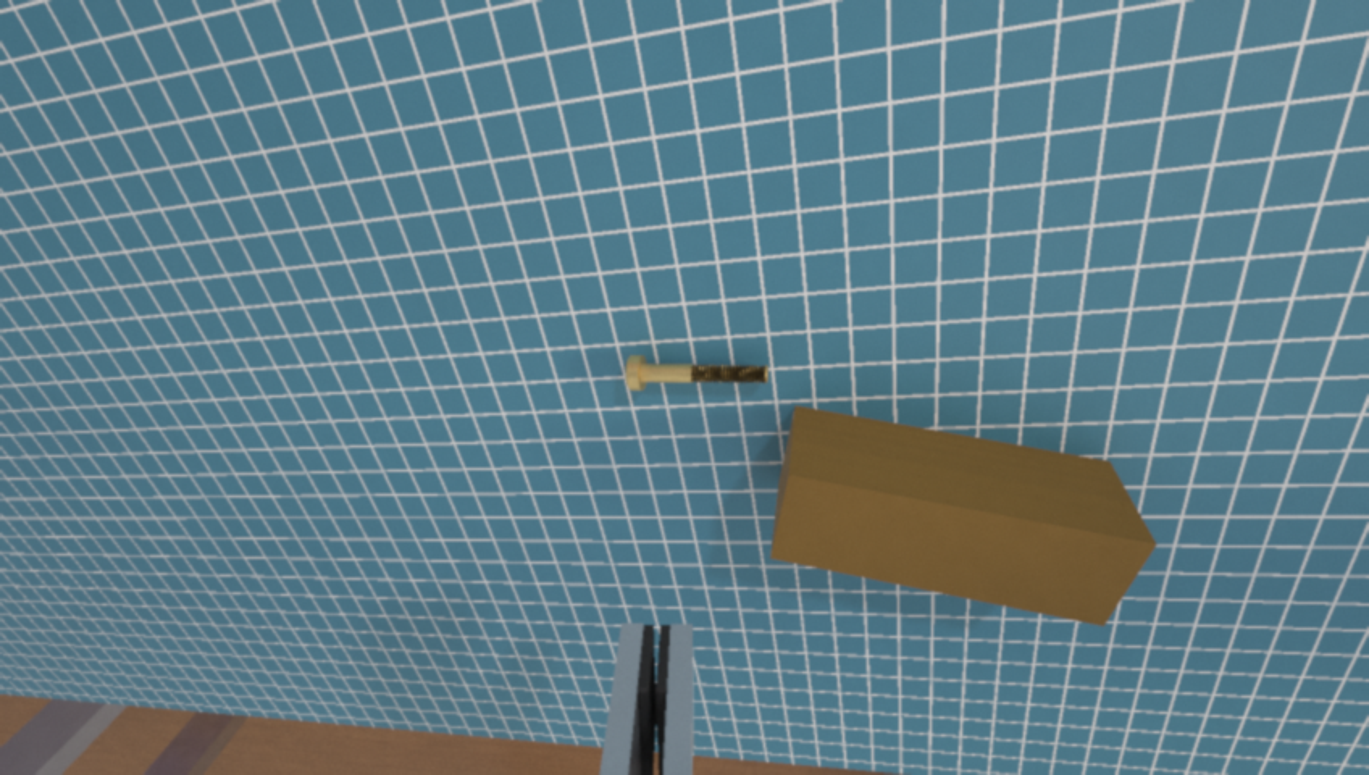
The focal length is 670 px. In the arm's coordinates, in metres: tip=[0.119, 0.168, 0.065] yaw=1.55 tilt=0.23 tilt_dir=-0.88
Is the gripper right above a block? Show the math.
Block: at (958, 515)
Where the gripper would land: (734, 372)
Error right in the image ~ 0.065 m
Error up in the image ~ -0.018 m
Image right, in the arm's axes = (cos(yaw), sin(yaw)) = (cos(1.55), sin(1.55)) = (0.021, 1.000)
Image up, in the arm's axes = (-sin(yaw), cos(yaw)) = (-1.000, 0.021)
Move = error right * image right + error up * image up = 0.065 * (0.021, 1.000) + (-0.018) * (-1.000, 0.021) = (0.019, 0.065) m
Target = tip + move = (0.119, 0.168) + (0.019, 0.065) = (0.138, 0.233) m
Length of the move = sqrt(0.019**2 + 0.065**2) = 0.068 m
Lined up (within 0.02 m)? 0.068 >= 0.02, so no
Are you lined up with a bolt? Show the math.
Bolt: at (690, 373)
Where the gripper would land: (734, 372)
Error right in the image ~ -0.013 m
Error up in the image ~ 0.004 m
Image right, in the arm's axes = (cos(yaw), sin(yaw)) = (cos(1.55), sin(1.55)) = (0.021, 1.000)
Image up, in the arm's axes = (-sin(yaw), cos(yaw)) = (-1.000, 0.021)
Move = error right * image right + error up * image up = -0.013 * (0.021, 1.000) + 0.004 * (-1.000, 0.021) = (-0.004, -0.013) m
Target = tip + move = (0.119, 0.168) + (-0.004, -0.013) = (0.115, 0.155) m
Length of the move = sqrt((-0.004)**2 + (-0.013)**2) = 0.014 m
Lined up (within 0.02 m)? 0.014 < 0.02, so yes
